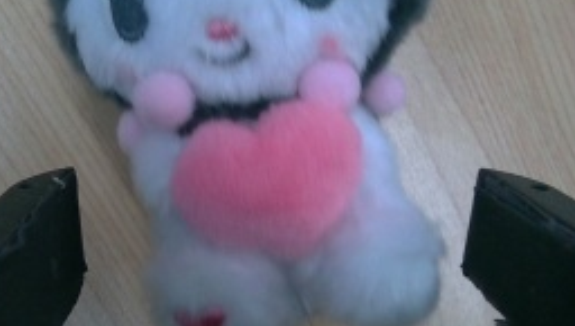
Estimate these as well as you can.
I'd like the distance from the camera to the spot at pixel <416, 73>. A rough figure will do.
Approximately 13 centimeters
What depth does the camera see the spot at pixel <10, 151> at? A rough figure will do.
Approximately 12 centimeters
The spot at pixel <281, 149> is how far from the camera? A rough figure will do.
Approximately 9 centimeters
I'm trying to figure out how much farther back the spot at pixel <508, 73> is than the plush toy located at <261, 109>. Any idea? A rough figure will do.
Approximately 4 centimeters
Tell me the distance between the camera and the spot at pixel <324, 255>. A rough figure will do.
Approximately 9 centimeters
